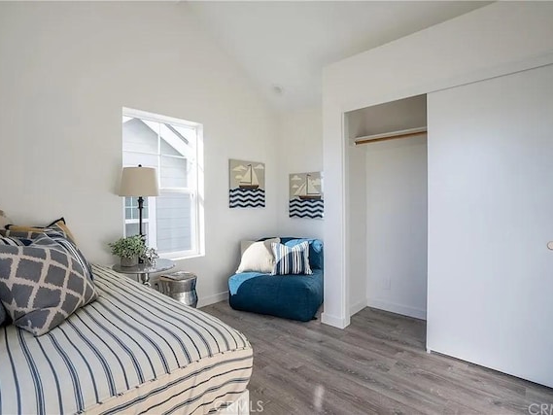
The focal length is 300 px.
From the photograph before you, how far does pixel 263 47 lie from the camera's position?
3282 mm

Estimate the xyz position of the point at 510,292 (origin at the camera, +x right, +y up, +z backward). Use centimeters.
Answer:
(153, -55, -204)

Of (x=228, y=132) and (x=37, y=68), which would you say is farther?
(x=228, y=132)

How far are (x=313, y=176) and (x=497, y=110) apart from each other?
2088 mm

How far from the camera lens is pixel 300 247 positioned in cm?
336

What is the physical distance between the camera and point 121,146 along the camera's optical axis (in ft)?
8.96

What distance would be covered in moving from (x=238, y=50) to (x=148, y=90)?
3.92 feet

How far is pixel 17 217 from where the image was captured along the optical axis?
2.16 metres

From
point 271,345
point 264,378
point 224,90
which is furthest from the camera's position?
point 224,90

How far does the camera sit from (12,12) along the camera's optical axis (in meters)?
2.14

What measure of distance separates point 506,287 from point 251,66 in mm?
3274

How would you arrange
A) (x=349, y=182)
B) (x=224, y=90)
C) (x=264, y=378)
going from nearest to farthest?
1. (x=264, y=378)
2. (x=349, y=182)
3. (x=224, y=90)

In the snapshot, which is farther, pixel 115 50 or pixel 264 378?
pixel 115 50

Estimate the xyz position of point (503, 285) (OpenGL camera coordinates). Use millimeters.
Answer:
(1500, -514, -2067)

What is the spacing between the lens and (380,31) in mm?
2620

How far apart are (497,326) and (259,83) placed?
339cm

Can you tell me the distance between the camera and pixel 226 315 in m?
3.13

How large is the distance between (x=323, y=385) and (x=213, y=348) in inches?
47.7

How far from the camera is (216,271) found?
3.53 m

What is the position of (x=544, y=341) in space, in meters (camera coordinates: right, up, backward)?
(1.65, -0.83, -1.93)

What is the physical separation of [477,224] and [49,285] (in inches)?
98.6

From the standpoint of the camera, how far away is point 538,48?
74.2 inches
